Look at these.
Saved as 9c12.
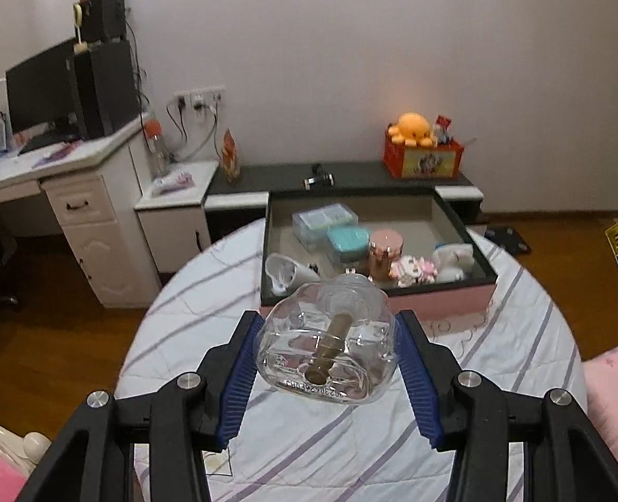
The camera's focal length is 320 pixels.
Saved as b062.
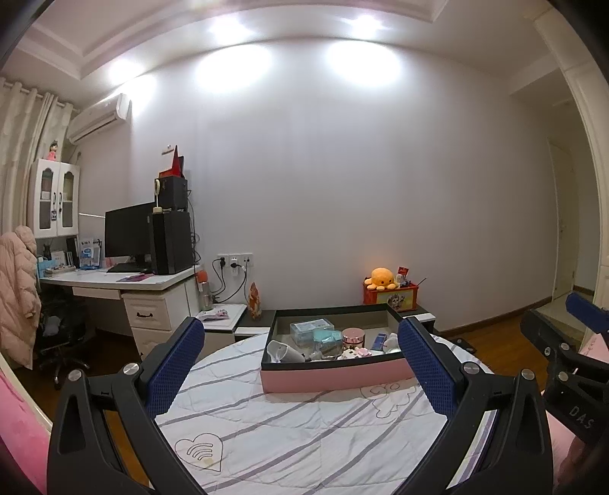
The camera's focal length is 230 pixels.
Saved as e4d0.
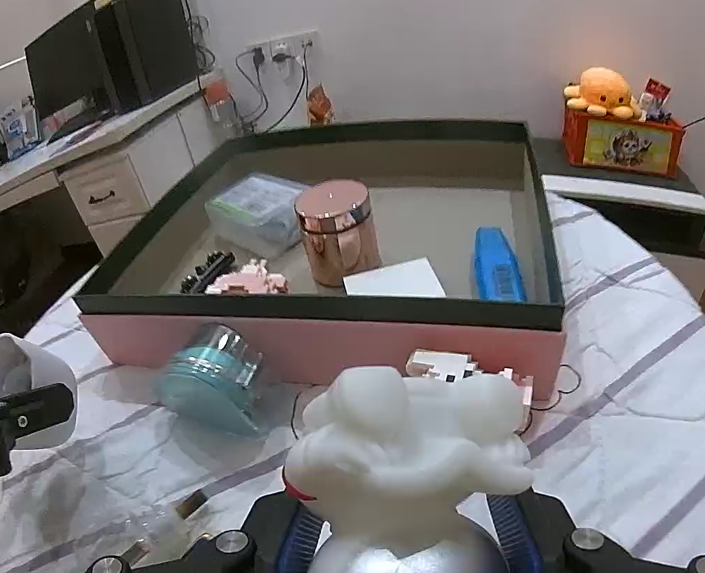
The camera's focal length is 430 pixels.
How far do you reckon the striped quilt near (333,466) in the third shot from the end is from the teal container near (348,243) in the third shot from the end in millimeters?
~280 mm

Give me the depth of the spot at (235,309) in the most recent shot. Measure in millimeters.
It's about 200 mm away.

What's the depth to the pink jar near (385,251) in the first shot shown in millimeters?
390 mm from the camera.

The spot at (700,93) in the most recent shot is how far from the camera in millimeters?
Close to 930 mm.

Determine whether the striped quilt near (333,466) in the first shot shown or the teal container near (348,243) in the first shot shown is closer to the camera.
Going with the striped quilt.

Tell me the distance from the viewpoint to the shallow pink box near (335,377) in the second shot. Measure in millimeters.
Roughly 320 mm from the viewpoint.

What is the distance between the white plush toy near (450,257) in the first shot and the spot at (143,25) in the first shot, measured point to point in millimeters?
Straight line: 1490 mm.

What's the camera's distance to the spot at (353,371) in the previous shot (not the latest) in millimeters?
I'd say 319 mm.

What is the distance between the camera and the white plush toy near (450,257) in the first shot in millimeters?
Looks like 369 mm.

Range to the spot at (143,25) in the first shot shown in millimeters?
It's about 1016 mm away.

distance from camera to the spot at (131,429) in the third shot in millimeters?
Close to 218 mm.

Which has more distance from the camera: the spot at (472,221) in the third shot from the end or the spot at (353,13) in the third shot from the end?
The spot at (472,221) in the third shot from the end is the more distant one.

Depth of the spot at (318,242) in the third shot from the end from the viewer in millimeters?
It's roughly 462 mm from the lens.

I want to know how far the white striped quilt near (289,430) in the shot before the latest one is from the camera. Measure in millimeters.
That's 236 mm.

